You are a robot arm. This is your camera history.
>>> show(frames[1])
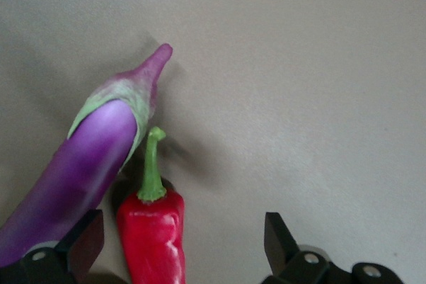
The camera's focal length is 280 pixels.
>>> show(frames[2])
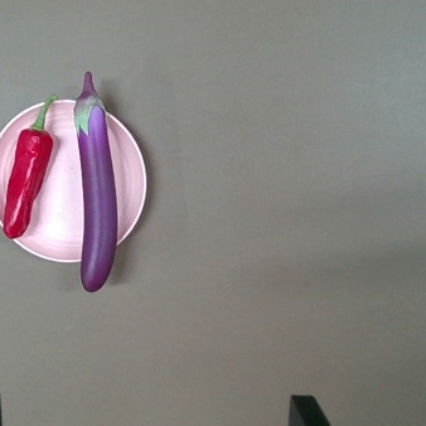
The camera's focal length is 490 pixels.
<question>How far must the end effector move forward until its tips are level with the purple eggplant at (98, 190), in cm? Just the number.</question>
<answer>39.4</answer>
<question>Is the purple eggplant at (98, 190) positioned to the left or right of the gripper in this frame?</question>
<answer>left</answer>
